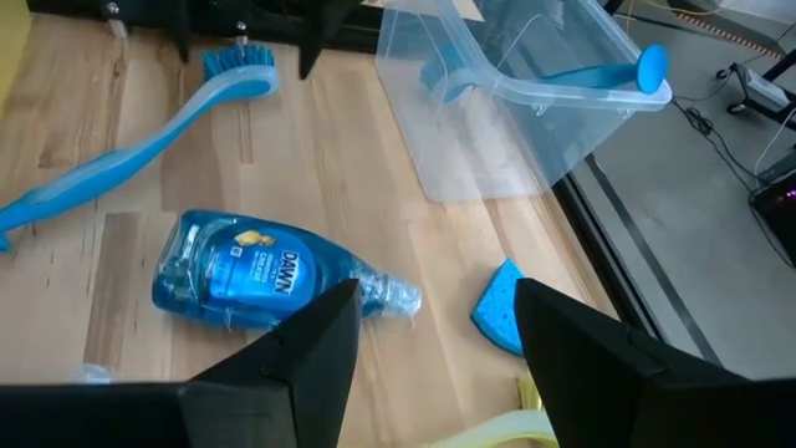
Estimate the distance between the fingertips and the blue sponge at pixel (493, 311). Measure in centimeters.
Close to 22.0 centimeters.
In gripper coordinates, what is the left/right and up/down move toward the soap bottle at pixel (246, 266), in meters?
The gripper should go 0.108 meters left and 0.054 meters down.
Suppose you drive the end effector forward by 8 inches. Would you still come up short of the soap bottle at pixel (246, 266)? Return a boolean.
false
